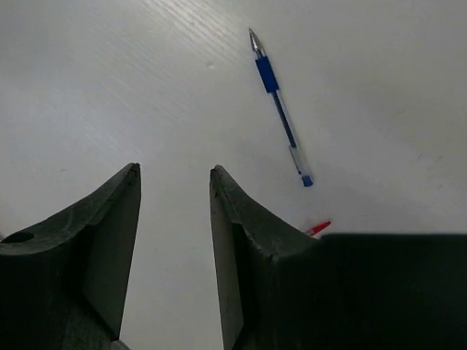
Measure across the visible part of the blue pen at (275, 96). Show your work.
True size ≈ 13.7 cm
Endpoints: (249, 30), (310, 185)
Size in the image = sqrt((310 - 249)^2 + (185 - 30)^2) = 167 px
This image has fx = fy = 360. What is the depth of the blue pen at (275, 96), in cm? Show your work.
Depth = focal length * true size / size in the image = 360 * 13.7 / 167 = 29.5 cm
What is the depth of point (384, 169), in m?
0.288
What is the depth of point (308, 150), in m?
0.298
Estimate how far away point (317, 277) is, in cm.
3.7
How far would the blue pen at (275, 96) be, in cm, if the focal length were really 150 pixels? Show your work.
Depth = focal length * true size / size in the image = 150 * 13.7 / 167 = 12.3 cm
